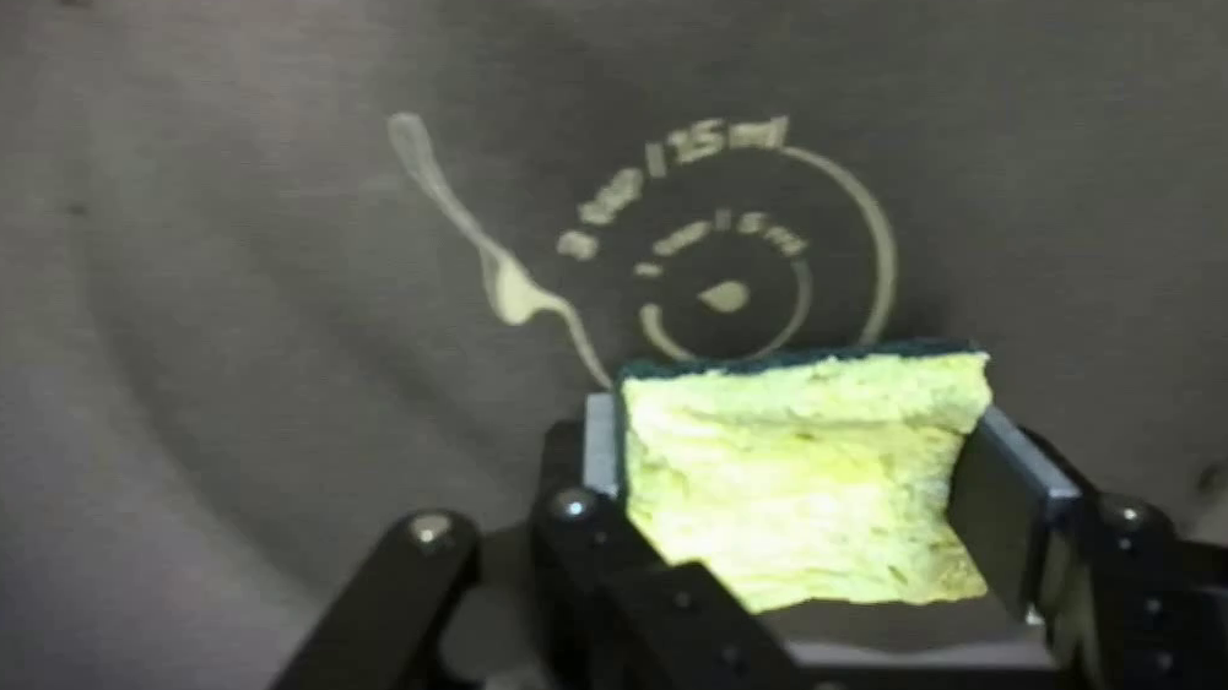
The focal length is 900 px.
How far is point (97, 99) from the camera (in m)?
0.147
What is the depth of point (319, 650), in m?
0.095
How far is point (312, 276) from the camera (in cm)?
16.1
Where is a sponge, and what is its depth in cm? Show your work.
Pixel: (809, 482)
Edges: (803, 361), (816, 601)
Size in pixels = sqrt((816 - 803)^2 + (601 - 361)^2) = 240 px
Actual size ≈ 4.3 cm
Depth = focal length * actual size / size in pixels = 900 * 4.3 / 240 = 16.1 cm
